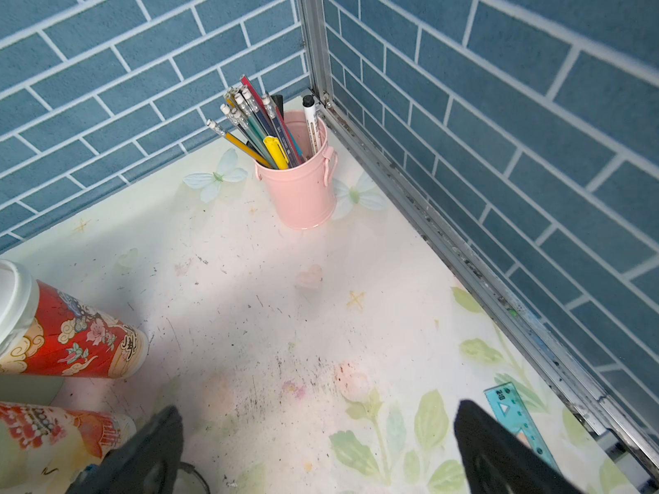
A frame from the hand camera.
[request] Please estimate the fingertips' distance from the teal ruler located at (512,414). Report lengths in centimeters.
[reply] approximately 28.8 cm
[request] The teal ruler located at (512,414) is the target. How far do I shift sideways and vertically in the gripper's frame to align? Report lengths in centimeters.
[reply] 19.9 cm to the right / 16.9 cm down
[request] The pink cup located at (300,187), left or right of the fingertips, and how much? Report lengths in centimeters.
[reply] 1.6 cm to the left
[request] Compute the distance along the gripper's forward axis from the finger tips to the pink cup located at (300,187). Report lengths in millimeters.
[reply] approximately 280 mm
